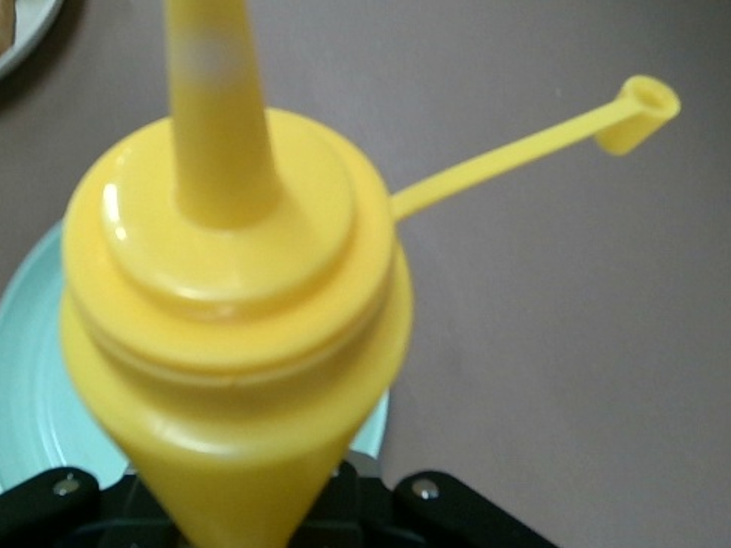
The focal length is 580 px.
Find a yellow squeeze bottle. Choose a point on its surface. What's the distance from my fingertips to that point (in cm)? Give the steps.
Where the fingertips would meet: at (266, 427), depth ≈ 16.4 cm
Yellow squeeze bottle: at (235, 303), depth ≈ 6.9 cm
Ahead = object depth − fingertip depth = 6.9 − 16.4 = -9.5 cm
Right of the fingertips ≈ 0.3 cm
Down from the fingertips ≈ -5.0 cm
Distance = √(ahead² + right² + down²) = √((-9.5)² + 0.3² + (-5.0)²) = 10.7 cm
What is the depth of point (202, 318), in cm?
6.9
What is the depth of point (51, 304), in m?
0.30
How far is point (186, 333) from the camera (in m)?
0.07
